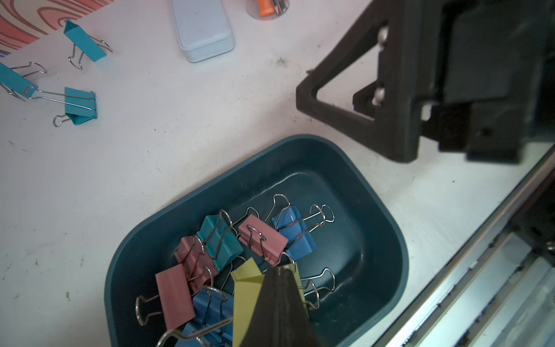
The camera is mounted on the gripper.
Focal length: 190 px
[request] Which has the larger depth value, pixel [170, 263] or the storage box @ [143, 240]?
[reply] pixel [170, 263]
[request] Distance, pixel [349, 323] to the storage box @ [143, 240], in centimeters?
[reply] 19 cm
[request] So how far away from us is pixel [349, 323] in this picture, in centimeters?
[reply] 15 cm
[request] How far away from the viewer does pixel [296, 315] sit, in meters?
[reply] 0.07 m
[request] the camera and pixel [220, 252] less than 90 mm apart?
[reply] no
